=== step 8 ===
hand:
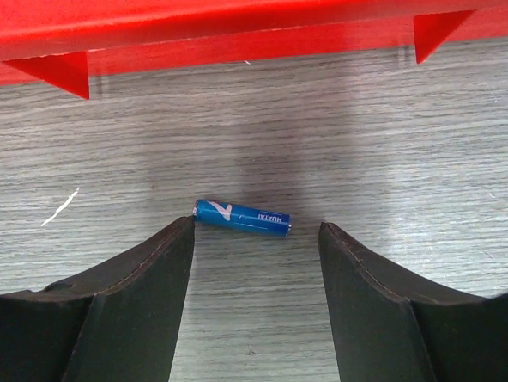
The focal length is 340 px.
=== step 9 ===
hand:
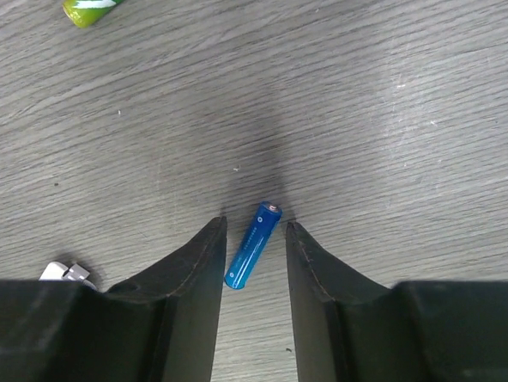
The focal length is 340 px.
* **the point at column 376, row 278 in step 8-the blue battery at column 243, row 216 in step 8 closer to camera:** The point at column 376, row 278 in step 8.
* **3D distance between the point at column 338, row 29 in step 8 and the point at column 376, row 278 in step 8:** 8.8 cm.
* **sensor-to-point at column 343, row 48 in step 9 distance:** 12.2 cm.
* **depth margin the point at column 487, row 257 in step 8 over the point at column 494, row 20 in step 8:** 2.6 cm.
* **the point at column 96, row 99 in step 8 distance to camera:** 15.9 cm.
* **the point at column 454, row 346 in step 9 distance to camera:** 3.0 cm.
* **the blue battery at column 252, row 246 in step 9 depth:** 14.7 cm.
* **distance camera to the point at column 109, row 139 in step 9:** 14.3 cm.
